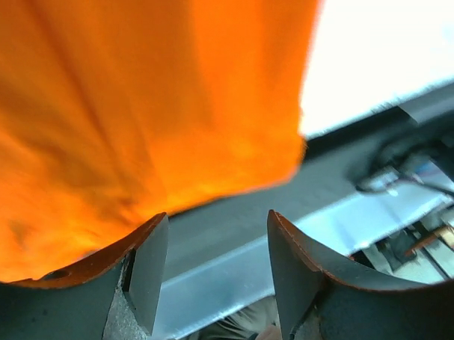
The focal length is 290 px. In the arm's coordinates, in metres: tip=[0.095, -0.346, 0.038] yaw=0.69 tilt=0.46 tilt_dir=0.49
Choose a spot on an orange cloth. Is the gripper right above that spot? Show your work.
Orange cloth: pixel (123, 111)
Where the gripper would land: (196, 181)
Error right in the picture: about -0.024 m
Error up in the picture: about 0.056 m
Picture right, in the arm's axes = (cos(yaw), sin(yaw)) = (cos(0.69), sin(0.69)) = (0.771, 0.637)
Picture up, in the arm's axes = (-sin(yaw), cos(yaw)) = (-0.637, 0.771)
Move = error right * picture right + error up * picture up = -0.024 * (0.771, 0.637) + 0.056 * (-0.637, 0.771) = (-0.054, 0.028) m
Target = tip + move = (0.095, -0.346) + (-0.054, 0.028) = (0.041, -0.318) m
Distance to move = sqrt((-0.054)^2 + 0.028^2) = 0.061 m
Lined up (within 0.02 m)? 0.061 >= 0.02, so no
